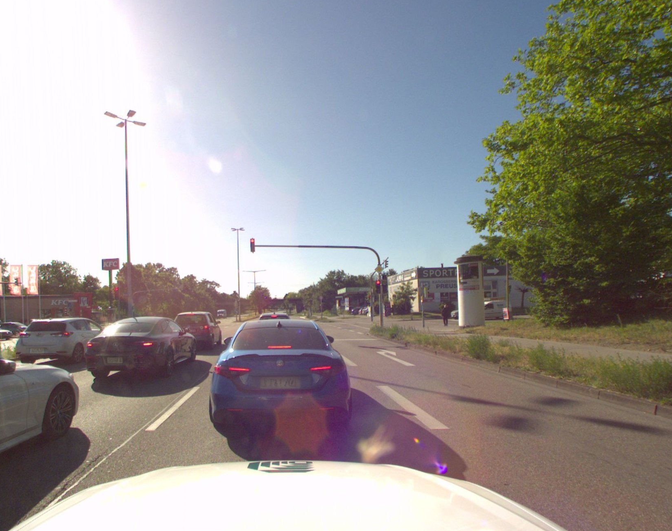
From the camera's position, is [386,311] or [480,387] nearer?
[480,387]

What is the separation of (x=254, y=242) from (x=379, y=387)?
18.1 metres

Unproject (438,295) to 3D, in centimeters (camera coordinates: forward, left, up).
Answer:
(5776, -1354, -431)

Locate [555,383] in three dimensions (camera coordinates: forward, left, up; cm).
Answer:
(841, -422, -234)

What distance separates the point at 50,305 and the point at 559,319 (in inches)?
3069

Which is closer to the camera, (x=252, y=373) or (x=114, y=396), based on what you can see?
(x=252, y=373)

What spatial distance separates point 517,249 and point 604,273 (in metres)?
3.05

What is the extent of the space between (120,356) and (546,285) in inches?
621

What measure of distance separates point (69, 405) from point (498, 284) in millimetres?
60250

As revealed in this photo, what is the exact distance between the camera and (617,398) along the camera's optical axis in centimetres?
704

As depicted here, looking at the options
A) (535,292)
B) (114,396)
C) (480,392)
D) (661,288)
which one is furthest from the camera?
(535,292)

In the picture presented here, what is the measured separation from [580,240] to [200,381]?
12.9 meters

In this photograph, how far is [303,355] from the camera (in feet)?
15.1

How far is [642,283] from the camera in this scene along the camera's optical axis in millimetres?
15479

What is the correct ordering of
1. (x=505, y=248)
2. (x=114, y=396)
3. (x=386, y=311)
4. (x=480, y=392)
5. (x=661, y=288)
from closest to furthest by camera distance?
(x=114, y=396), (x=480, y=392), (x=661, y=288), (x=505, y=248), (x=386, y=311)

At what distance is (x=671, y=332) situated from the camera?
12172 mm

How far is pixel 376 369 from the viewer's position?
34.0 feet

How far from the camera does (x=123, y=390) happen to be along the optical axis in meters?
7.16

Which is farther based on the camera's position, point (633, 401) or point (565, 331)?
point (565, 331)

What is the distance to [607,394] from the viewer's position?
7220 millimetres

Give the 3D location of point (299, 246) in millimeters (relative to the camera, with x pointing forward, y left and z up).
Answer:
(25021, 2479, 1155)

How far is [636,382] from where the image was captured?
6.86m

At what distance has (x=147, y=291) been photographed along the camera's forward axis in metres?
67.2
